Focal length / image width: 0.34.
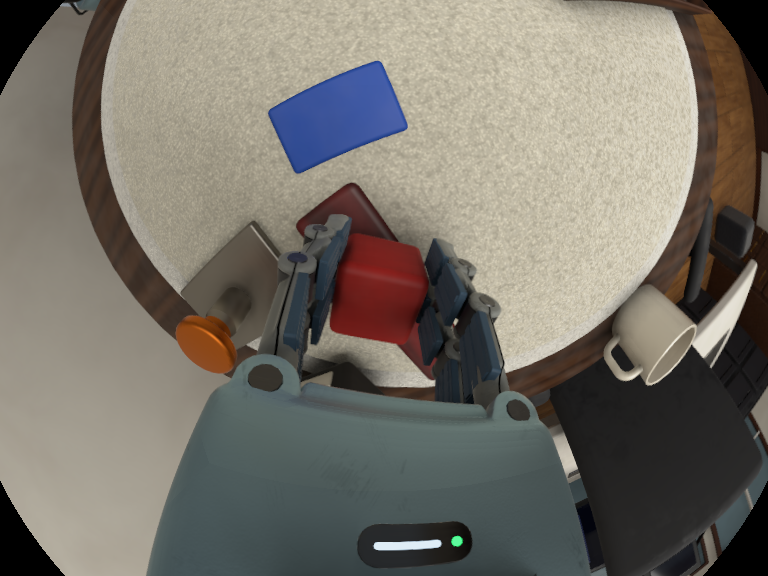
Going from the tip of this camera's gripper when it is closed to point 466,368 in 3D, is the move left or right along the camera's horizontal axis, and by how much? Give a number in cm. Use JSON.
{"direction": "right", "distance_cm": 3.0}

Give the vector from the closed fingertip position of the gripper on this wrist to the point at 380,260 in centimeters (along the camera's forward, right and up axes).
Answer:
(-0.5, -0.2, 0.8)

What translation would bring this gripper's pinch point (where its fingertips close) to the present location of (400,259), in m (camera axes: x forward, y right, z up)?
(0.003, 0.010, 0.010)

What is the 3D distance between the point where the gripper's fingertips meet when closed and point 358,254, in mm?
19

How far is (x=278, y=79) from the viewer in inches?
4.90

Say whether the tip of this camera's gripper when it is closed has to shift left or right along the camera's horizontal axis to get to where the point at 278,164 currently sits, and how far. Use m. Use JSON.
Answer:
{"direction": "left", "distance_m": 0.074}

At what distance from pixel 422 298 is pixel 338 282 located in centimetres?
4.7

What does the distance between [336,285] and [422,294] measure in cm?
4.8

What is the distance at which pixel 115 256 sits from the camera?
0.202 meters

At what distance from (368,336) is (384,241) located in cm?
6.3

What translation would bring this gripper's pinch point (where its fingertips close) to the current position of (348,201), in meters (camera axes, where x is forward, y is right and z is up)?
(0.022, -0.024, 0.053)

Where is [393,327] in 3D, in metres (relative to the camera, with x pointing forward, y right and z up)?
(0.154, 0.006, -0.024)

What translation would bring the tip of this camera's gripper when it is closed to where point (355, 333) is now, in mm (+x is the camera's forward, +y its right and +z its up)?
(8, -17, -35)

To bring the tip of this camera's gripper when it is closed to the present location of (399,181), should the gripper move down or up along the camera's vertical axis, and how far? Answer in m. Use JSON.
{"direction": "up", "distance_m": 0.066}

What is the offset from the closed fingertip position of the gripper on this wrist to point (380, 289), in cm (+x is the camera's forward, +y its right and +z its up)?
(-0.9, -0.2, -0.8)

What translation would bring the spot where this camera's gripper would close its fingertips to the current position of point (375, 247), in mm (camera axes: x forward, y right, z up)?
(9, -5, 18)

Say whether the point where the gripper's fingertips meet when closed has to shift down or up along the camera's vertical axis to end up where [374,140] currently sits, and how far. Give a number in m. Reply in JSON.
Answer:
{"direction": "up", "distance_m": 0.090}

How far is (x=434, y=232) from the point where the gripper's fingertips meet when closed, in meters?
0.063

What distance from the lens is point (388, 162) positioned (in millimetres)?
160

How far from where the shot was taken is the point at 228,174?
6.26 inches
